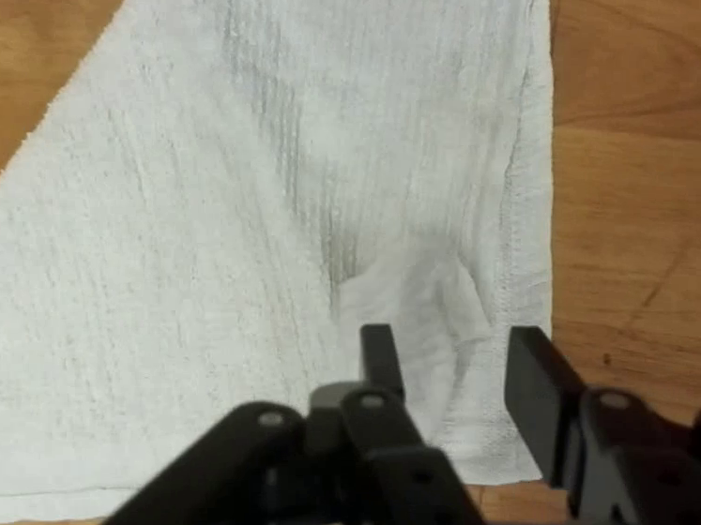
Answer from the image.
Measured from the camera, the spot at (405, 31) is 28.1 centimeters away.
From the spot at (64, 79) to the spot at (540, 173) it is 20.6 centimeters.
The estimated depth of the spot at (64, 79) from the camera is 29.9 centimeters.
Seen from the camera, the spot at (391, 254) lies at a depth of 28.5 centimeters.
The depth of the spot at (540, 173) is 27.8 centimeters.
